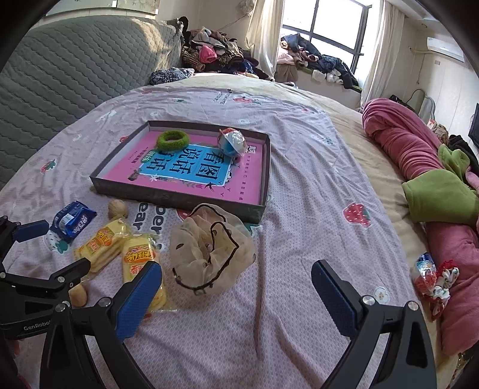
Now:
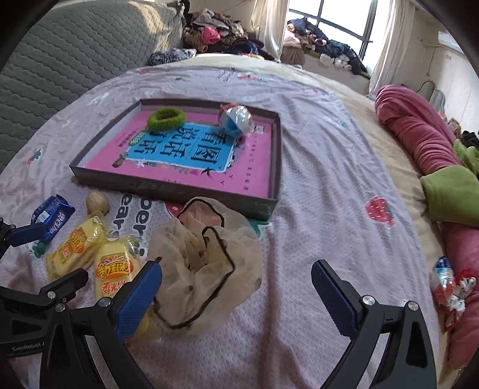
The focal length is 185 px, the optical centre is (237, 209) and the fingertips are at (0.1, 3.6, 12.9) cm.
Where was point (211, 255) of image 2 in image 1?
[218, 243]
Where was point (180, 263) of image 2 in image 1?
[196, 248]
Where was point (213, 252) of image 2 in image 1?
[219, 241]
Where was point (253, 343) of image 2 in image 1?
[248, 314]
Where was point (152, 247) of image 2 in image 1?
[172, 239]
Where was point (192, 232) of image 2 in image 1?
[201, 228]
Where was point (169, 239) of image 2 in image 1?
[186, 232]
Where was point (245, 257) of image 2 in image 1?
[244, 241]
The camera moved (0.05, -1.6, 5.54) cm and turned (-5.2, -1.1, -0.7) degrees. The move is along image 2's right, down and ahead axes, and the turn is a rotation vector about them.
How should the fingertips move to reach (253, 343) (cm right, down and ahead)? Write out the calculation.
Same point in image 1: (248, 314)
Lens distortion: too large to triangulate
Depth: about 11.6 cm
Right of the camera: about 1.2 cm
Down from the camera: about 10.6 cm
From the fingertips = (right, down, depth) - fingertips = (1.2, 10.6, 11.6) - (0.1, 3.6, 12.9) = (1.1, 7.0, -1.3) cm
Between the fingers? no
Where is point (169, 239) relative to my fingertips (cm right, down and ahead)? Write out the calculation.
Same point in image 1: (186, 232)
Lens distortion: small
With the camera's turn undone = (186, 232) rotated by (5.2, 1.1, 0.7) degrees = (190, 214)
Disparity in y = 214 - 239 = -25 px
Pixels from centre = 214 - 209 = 5 px
Depth = (focal length * move down - pixels from centre * move ahead) / disparity = (185 * (-1.6) - 5 * 5.54) / (-25) = (-296 - 27.7) / (-25) = -323.7 / (-25) = 12.9 cm
Right of the camera: about -5.1 cm
Down from the camera: about 2.3 cm
From the fingertips = (right, down, depth) - fingertips = (-5.1, 2.3, 12.9) - (0.1, 3.6, 12.9) = (-5.2, -1.3, 0.0) cm
Between the fingers? no
